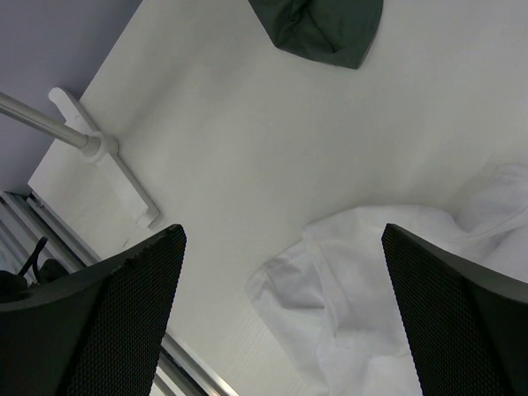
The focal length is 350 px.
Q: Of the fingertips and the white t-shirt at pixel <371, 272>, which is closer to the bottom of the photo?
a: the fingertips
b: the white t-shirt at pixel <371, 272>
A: b
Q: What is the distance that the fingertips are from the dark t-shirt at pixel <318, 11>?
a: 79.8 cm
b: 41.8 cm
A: b
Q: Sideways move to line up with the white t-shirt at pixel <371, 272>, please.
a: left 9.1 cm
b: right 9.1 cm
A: b
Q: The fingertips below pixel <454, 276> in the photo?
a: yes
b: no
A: b
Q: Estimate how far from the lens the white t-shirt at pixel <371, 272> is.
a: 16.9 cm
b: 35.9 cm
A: b
